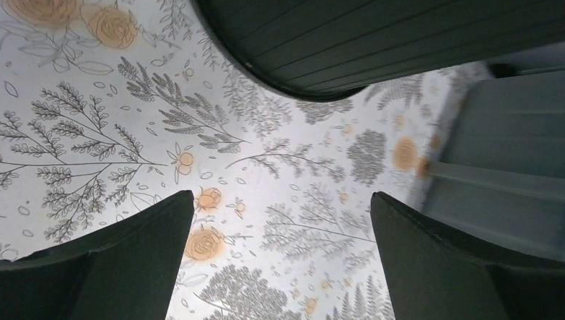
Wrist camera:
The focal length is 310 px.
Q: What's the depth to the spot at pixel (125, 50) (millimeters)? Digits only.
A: 217
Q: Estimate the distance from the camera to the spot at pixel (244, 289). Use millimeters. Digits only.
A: 285
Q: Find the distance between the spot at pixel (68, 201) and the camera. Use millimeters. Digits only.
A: 211
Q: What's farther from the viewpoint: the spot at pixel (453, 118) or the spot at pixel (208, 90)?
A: spot at pixel (453, 118)
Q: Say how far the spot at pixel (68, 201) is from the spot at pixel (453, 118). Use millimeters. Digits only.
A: 433
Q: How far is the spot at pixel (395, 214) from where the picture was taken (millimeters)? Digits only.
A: 119
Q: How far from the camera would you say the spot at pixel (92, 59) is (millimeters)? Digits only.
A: 208
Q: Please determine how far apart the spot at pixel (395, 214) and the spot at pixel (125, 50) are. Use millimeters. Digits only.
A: 207
